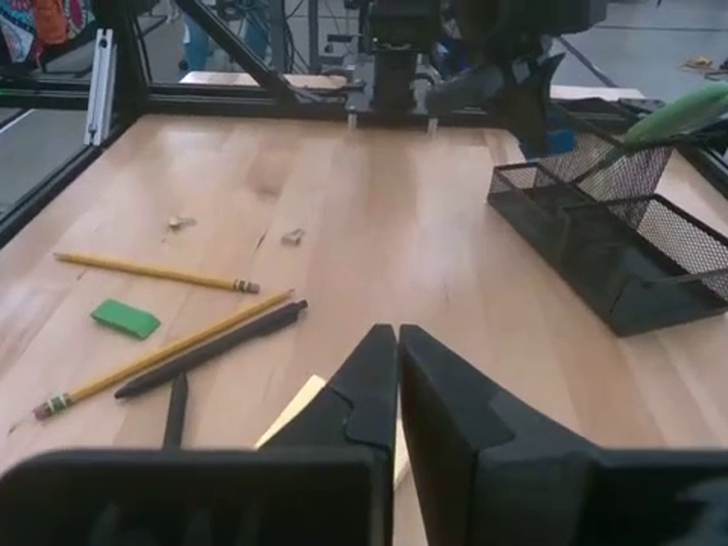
The black pen at (x=282, y=317) - right of the hand or not? Yes or no?

no

Along the approach direction, how far is the black pen at (x=282, y=317) past the fingertips? Tell me briefly.

Roughly 232 mm.

